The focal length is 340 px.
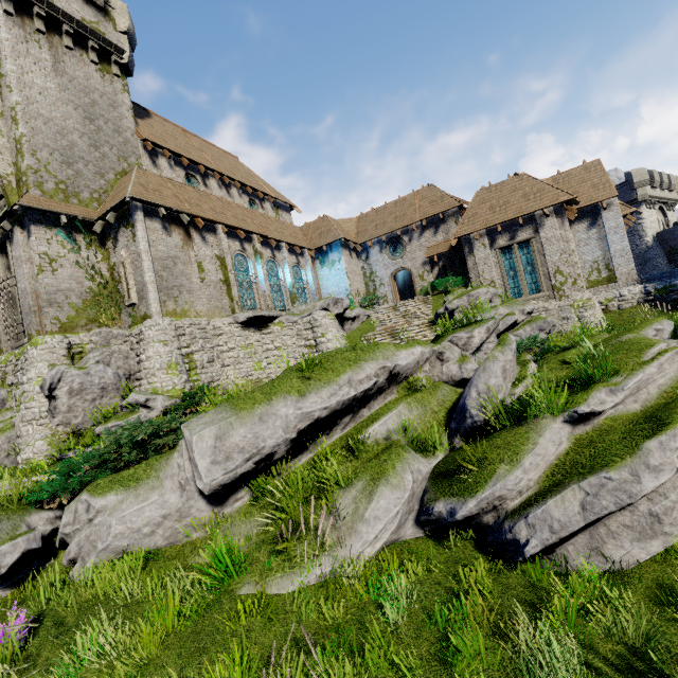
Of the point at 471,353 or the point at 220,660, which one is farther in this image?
the point at 471,353

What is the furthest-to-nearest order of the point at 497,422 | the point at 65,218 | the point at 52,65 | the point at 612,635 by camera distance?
1. the point at 52,65
2. the point at 65,218
3. the point at 497,422
4. the point at 612,635

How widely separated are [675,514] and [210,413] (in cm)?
834

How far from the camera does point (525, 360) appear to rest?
8703 millimetres

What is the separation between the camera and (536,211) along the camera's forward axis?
2055 cm

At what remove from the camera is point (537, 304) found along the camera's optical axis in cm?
2097

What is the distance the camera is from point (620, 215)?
21141 mm

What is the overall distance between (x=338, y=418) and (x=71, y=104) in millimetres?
21893

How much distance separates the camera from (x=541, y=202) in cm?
2055

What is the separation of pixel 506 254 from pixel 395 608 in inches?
868

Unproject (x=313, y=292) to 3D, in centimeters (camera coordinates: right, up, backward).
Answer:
(-213, 379, -2788)

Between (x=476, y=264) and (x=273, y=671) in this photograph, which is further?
(x=476, y=264)

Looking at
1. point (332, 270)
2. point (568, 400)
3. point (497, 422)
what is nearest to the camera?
point (568, 400)

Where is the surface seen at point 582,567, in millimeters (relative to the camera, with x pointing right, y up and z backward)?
(3320, -3117, -4629)

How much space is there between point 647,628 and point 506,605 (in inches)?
59.3

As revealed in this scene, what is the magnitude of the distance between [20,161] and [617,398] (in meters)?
23.3

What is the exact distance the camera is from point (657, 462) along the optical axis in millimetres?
4605

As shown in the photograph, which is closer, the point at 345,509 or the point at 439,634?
the point at 439,634

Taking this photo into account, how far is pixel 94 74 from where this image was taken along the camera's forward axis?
62.4 feet

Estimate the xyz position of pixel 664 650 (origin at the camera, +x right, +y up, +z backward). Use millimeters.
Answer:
(3557, -3406, -3701)

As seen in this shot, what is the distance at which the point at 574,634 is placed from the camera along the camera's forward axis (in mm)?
4074

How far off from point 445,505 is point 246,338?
15.1 metres

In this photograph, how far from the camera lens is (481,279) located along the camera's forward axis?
886 inches
